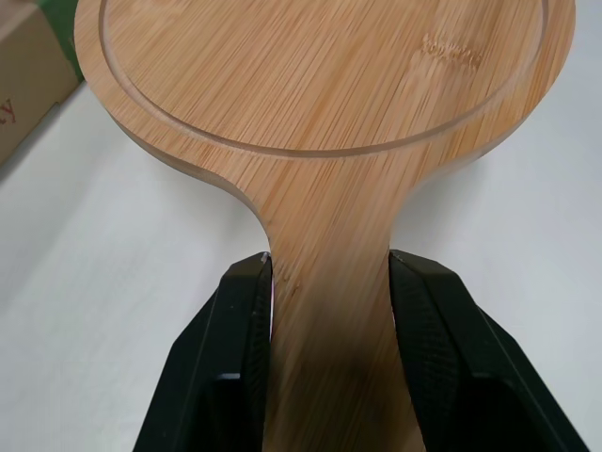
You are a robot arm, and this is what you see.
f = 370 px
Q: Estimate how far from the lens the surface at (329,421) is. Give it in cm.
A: The depth is 8 centimetres.
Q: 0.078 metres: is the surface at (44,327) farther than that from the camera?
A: yes
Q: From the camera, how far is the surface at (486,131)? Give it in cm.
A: About 12 centimetres.
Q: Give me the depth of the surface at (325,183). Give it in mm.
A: Close to 109 millimetres.
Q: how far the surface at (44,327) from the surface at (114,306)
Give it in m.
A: ~0.03 metres
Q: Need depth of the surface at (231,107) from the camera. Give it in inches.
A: About 5 inches.
